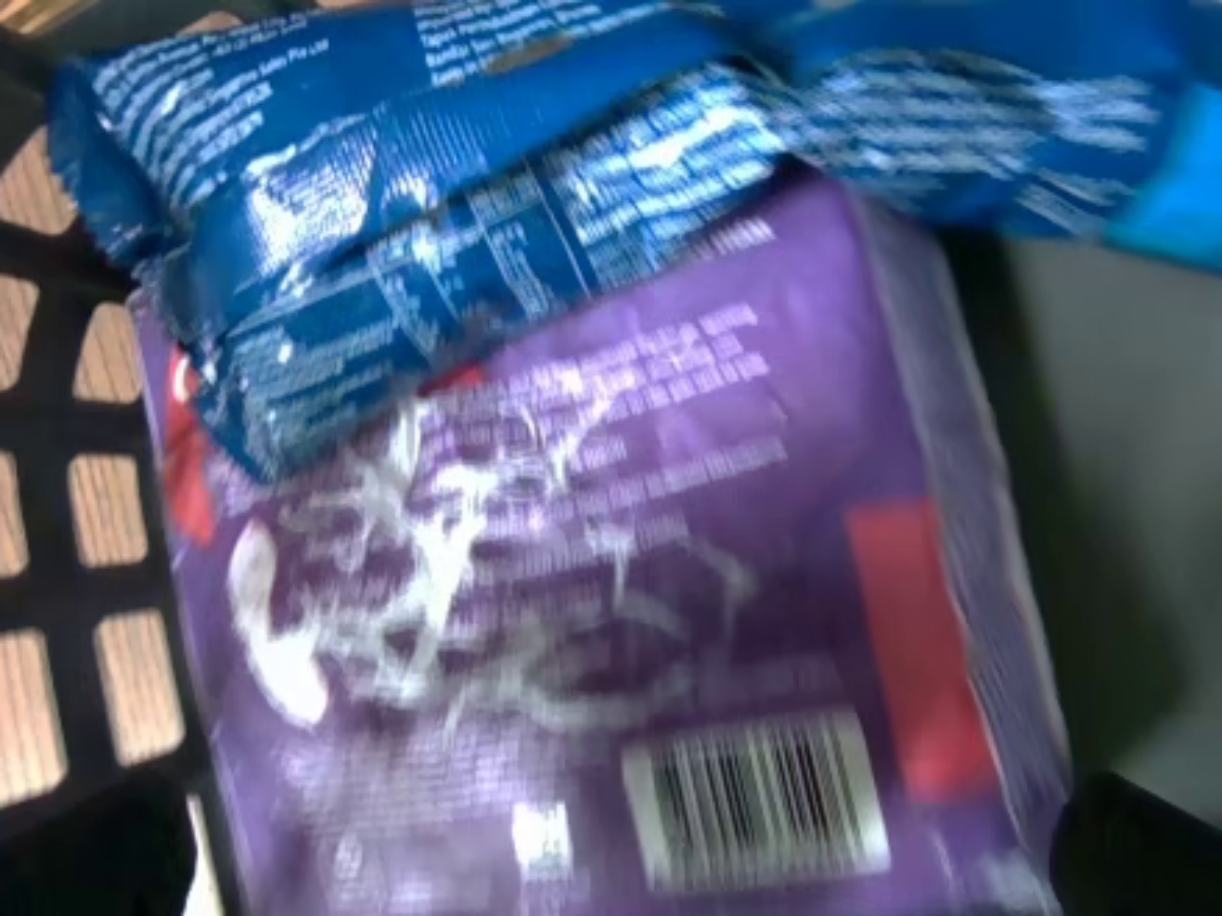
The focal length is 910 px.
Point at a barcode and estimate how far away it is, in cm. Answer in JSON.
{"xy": [755, 806], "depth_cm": 11.7}
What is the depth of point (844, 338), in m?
0.112
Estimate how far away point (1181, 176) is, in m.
0.120
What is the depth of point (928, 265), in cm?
12.7
